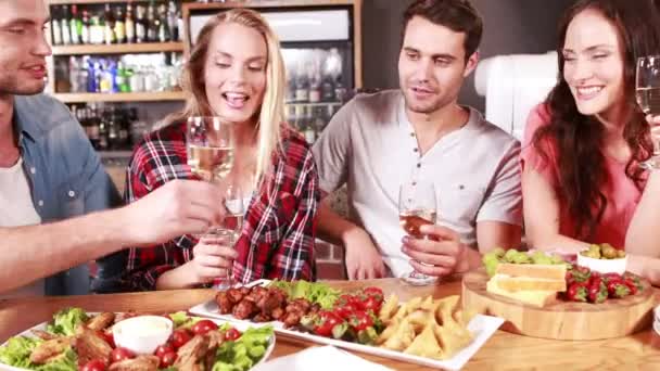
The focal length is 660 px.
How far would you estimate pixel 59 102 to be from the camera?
2139 millimetres

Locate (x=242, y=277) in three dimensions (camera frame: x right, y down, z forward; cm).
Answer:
(-26, 28, 200)

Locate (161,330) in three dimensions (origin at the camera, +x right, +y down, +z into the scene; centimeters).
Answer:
(-27, 23, 107)

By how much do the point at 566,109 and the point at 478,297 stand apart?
107 centimetres

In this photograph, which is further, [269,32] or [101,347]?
[269,32]

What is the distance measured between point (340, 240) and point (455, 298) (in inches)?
34.0

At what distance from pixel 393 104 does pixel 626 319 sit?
131 centimetres

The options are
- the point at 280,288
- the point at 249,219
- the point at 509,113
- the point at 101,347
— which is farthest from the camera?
the point at 509,113

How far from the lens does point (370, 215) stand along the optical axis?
91.4 inches

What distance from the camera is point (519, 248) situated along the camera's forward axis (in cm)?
243

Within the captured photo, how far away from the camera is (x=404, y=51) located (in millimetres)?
2258

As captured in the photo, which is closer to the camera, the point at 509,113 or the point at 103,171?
the point at 103,171

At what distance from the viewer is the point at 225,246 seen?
1.42m

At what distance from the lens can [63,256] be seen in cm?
141

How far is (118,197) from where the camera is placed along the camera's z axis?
6.87 feet

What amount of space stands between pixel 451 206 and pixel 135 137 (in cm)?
385

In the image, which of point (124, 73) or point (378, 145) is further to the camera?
point (124, 73)

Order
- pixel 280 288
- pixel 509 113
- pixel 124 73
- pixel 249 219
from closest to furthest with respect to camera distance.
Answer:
pixel 280 288 → pixel 249 219 → pixel 509 113 → pixel 124 73

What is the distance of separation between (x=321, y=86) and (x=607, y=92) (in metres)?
3.18

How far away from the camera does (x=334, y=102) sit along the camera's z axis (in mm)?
5023

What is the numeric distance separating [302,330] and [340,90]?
12.7 feet

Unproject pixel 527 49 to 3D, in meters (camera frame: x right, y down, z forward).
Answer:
(1.60, -1.10, 5.38)

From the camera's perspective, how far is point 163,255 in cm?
196
